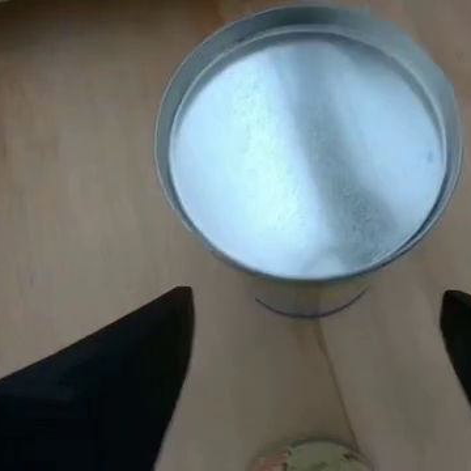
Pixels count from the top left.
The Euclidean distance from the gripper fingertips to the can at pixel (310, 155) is 41 millimeters.
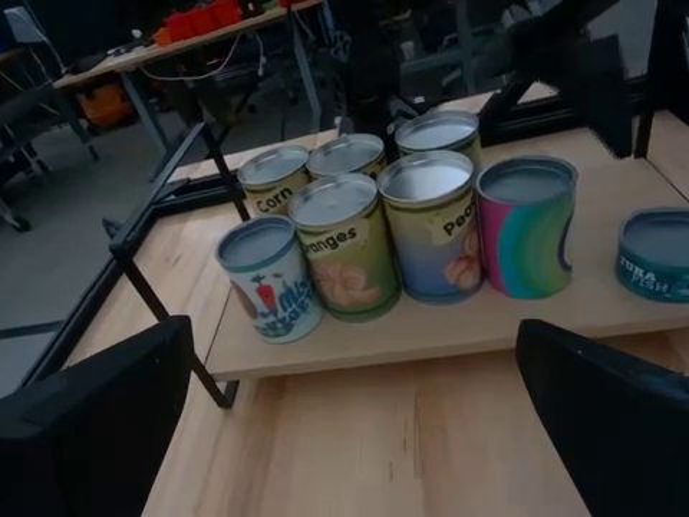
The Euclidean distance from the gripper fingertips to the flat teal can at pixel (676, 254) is 295 millimeters.
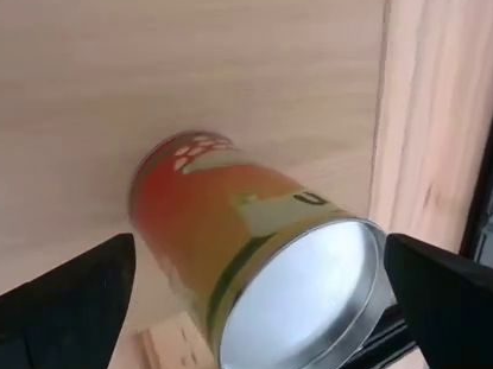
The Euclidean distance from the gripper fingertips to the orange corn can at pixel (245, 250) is 8 millimeters.
